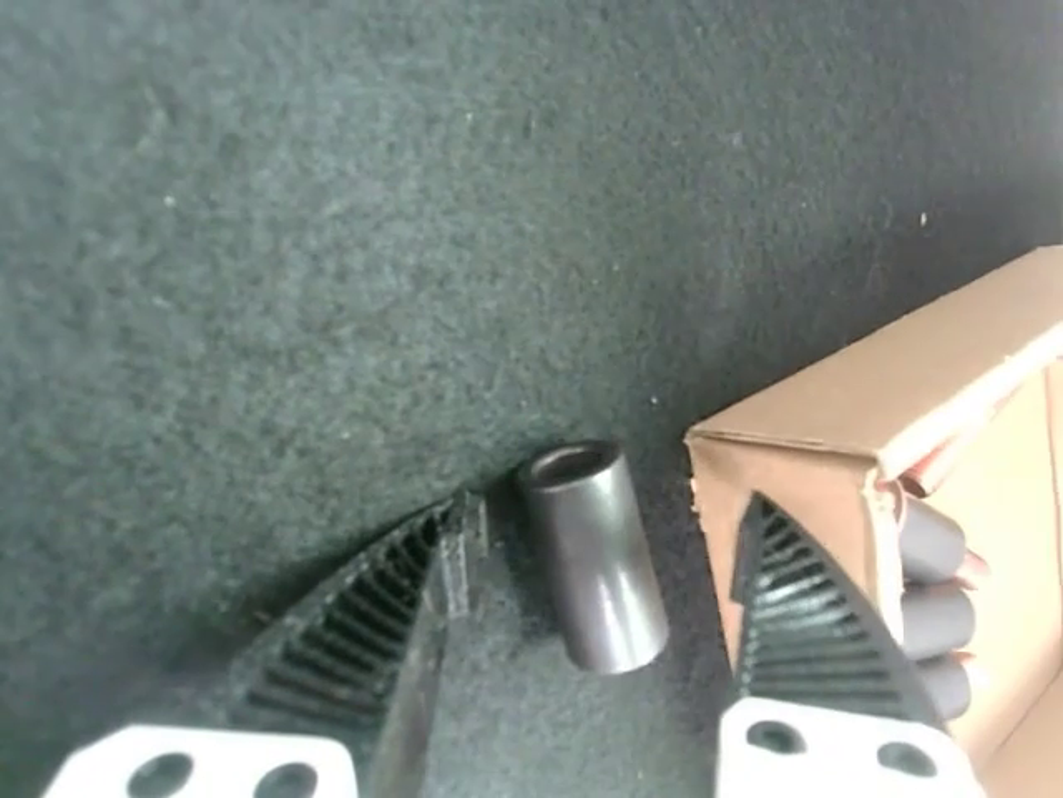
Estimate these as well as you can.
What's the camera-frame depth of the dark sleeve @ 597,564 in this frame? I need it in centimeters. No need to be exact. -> about 13 cm
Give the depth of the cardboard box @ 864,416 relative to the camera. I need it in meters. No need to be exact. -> about 0.15 m
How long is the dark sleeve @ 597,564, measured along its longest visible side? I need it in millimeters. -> about 40 mm
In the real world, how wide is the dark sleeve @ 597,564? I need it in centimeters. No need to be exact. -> about 2 cm
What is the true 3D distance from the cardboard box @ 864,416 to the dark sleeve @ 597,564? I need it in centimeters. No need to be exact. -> about 6 cm
